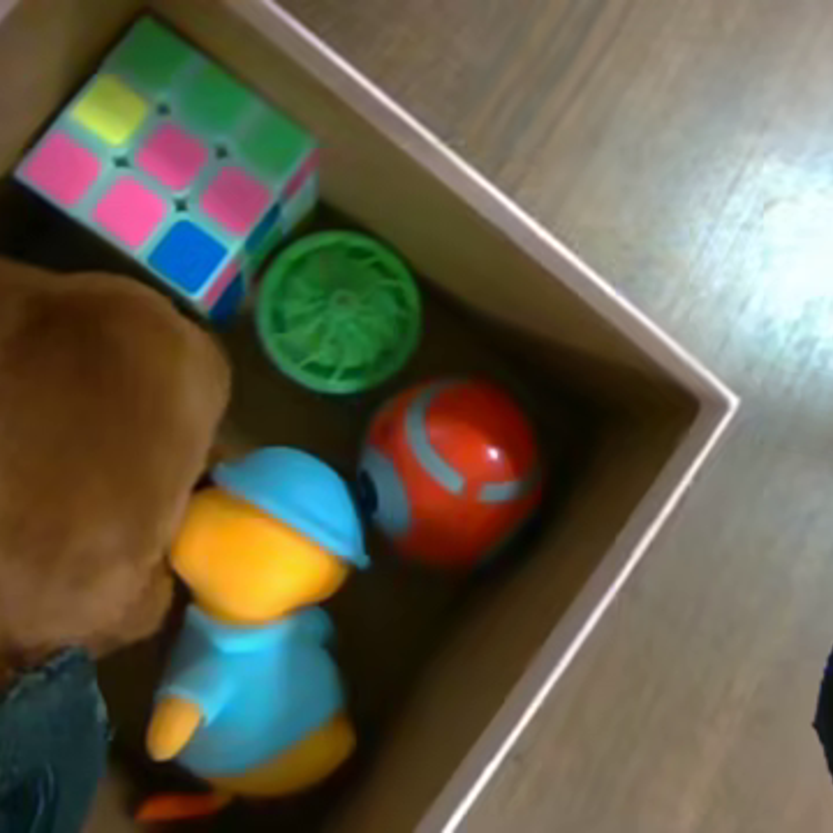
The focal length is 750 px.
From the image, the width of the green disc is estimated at 0.053 m.
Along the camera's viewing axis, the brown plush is 0.176 m out.
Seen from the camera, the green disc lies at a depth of 0.238 m.
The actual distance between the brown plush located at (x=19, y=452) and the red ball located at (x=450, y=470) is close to 0.113 m.
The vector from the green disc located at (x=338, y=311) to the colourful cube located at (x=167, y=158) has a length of 0.065 m.
